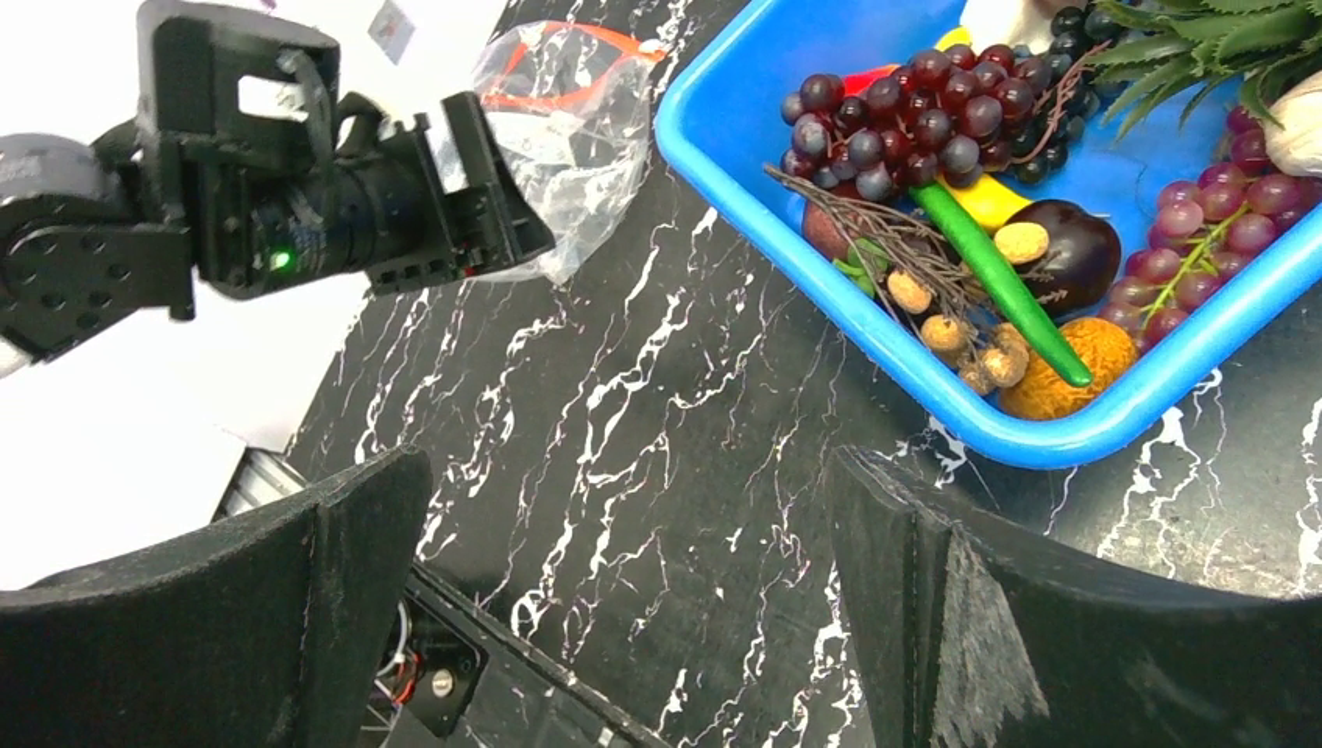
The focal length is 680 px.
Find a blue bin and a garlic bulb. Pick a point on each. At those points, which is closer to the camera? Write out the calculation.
Blue bin: pixel (791, 39), depth: about 41.1 cm
Garlic bulb: pixel (1291, 133), depth: about 29.0 cm
Compare the depths: 29.0 < 41.1
Closer to the camera: garlic bulb
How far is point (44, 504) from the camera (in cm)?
59.9
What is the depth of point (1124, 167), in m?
0.379
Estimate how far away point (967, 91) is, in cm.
35.1
